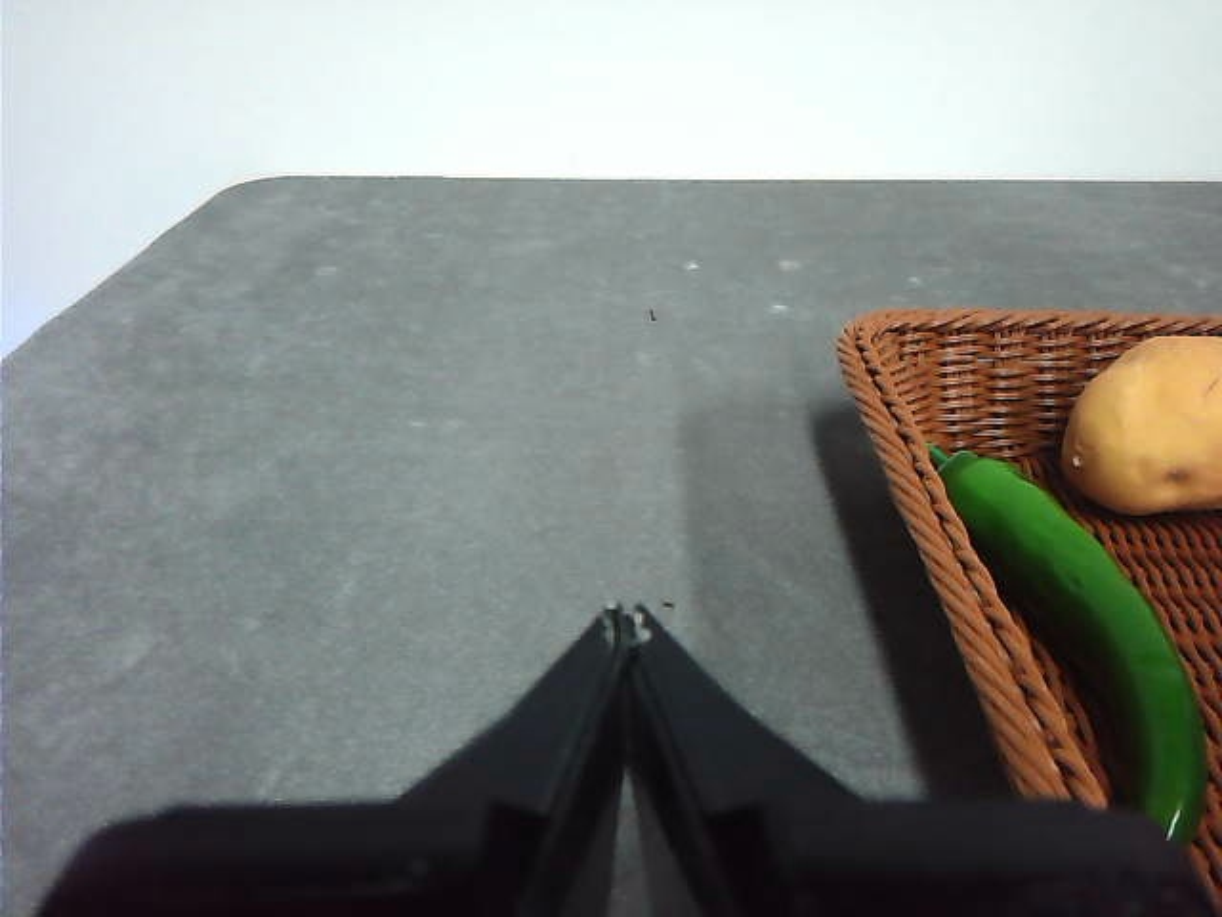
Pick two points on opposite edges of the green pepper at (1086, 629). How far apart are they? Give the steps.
Actual span ≈ 3.2 cm
Edges: (1050, 649), (1144, 598)
Span in pixels = √((1144 - 1050)² + (649 - 598)²) = 107 px
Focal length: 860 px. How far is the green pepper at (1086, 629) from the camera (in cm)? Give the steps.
Distance from the camera = focal length × actual span / span in pixels = 860 × 3.2 / 107 = 25.7 cm
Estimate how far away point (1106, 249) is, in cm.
60.5
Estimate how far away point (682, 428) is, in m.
0.406
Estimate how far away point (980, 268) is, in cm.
57.2
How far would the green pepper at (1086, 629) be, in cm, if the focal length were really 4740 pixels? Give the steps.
Distance from the camera = focal length × actual span / span in pixels = 4740 × 3.2 / 107 = 141.8 cm
